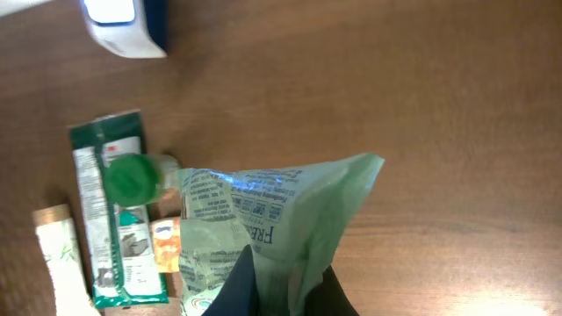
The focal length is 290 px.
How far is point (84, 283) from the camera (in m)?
0.46
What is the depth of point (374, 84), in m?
0.35
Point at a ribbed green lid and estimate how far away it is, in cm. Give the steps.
Pixel: (132, 174)
Endpoints: (127, 156), (134, 205)
Size in the image = sqrt((134 - 127)**2 + (205 - 156)**2) = 49 px
Real size ~ 6.2 cm
Depth = focal length * real size / size in the image = 290 * 6.2 / 49 = 36.7 cm
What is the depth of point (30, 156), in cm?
51.4
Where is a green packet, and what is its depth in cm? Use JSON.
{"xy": [129, 284], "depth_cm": 43.4}
